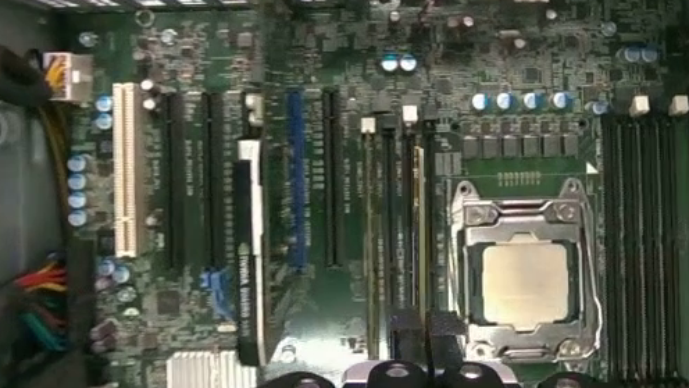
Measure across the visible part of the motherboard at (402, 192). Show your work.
Real size ≈ 31.1 cm
Edges: (75, 230), (676, 162)
Size in the image = √((676 - 75)² + (230 - 162)²) = 605 px
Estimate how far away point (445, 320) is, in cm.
15.4
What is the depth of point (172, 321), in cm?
28.2
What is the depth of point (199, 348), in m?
0.281
